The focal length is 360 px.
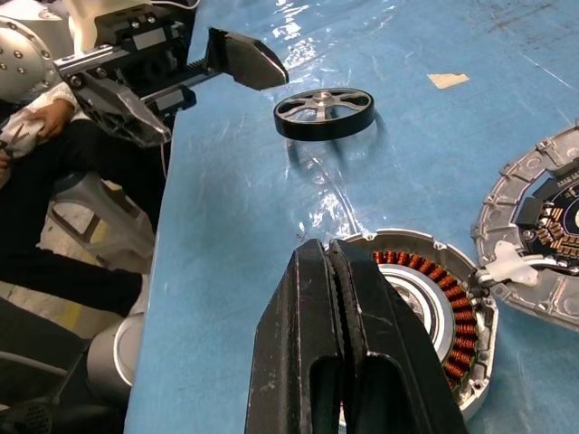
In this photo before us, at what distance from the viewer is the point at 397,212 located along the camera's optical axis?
23.5 centimetres

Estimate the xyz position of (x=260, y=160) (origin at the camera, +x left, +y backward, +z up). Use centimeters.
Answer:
(2.6, -33.1, 5.5)

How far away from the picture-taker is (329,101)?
0.973ft

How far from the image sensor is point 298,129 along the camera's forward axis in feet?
0.907

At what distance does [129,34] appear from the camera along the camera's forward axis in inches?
7.57

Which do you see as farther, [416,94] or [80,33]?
[416,94]

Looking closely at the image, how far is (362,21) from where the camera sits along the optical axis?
0.432 metres

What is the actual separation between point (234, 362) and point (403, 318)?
0.168 meters

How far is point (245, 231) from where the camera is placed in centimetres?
28.3

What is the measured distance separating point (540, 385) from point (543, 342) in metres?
0.019

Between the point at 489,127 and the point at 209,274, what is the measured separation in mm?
228

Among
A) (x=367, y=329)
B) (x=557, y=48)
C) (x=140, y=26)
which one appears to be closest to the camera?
(x=367, y=329)

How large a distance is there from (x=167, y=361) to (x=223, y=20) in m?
0.598

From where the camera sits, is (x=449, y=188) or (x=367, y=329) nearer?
(x=367, y=329)

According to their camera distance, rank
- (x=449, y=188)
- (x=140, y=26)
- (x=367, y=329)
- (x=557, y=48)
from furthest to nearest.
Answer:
(x=557, y=48) → (x=449, y=188) → (x=140, y=26) → (x=367, y=329)

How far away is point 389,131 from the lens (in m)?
0.288

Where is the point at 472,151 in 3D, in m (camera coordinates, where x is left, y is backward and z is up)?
(-0.126, -0.245, 0.047)

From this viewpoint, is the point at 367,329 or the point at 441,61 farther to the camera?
the point at 441,61

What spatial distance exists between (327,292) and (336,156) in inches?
9.12

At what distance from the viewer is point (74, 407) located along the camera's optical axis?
0.307 meters

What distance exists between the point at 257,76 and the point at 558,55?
0.240 metres

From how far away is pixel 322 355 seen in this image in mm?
60

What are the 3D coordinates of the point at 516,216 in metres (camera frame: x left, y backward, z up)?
(-0.102, -0.161, 0.002)
